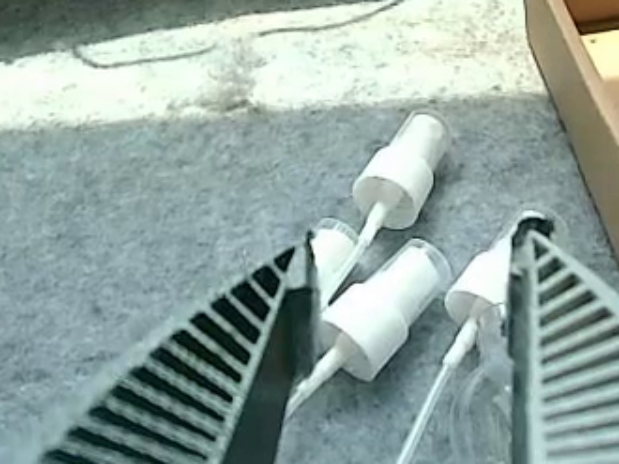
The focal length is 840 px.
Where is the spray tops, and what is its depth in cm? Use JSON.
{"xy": [385, 312], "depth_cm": 23.7}
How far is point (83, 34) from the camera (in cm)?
38.5
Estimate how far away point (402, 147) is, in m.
0.279
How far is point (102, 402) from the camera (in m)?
0.094
